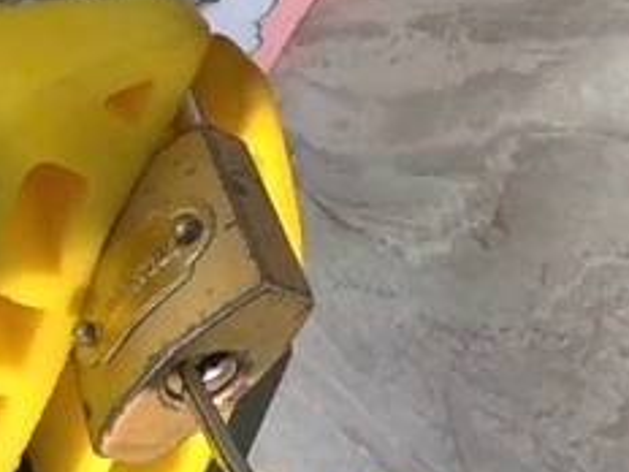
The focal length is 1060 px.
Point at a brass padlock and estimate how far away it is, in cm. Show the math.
Position in the image: (201, 291)
Edges: (106, 457), (260, 182)
Size in the image = √((260 − 106)² + (457 − 182)²) = 315 px
Real size ≈ 3.4 cm
Distance from the camera = focal length × real size ÷ size in the image = 1060 × 3.4 ÷ 315 = 11.4 cm
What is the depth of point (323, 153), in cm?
22.0
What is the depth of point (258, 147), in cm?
13.2
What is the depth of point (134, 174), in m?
0.12
